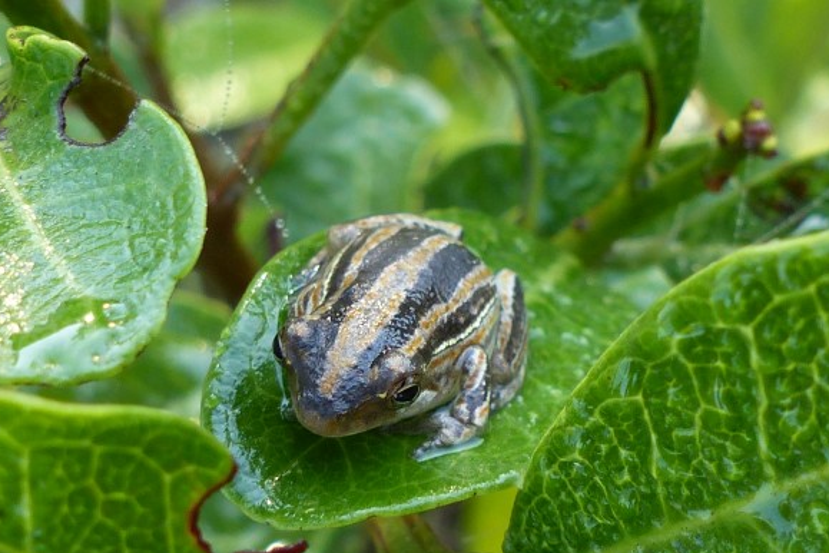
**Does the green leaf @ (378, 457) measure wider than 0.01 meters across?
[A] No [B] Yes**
[B] Yes

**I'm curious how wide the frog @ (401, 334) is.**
0.018 meters

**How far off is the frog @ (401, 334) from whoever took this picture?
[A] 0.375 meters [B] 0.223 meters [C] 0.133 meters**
[C] 0.133 meters

